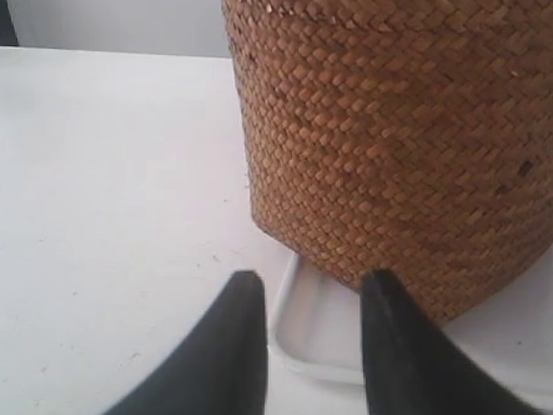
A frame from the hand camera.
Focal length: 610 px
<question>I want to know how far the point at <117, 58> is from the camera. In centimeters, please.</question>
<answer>83.5 centimeters</answer>
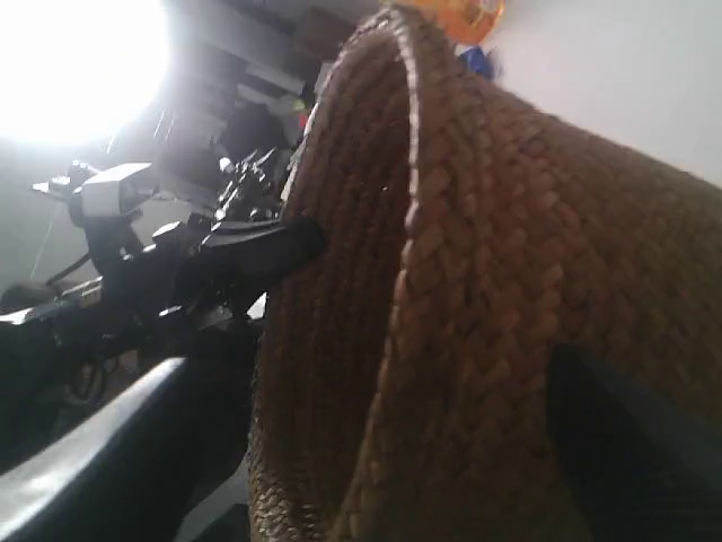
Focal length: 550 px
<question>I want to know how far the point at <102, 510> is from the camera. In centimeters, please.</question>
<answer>6.7 centimeters</answer>
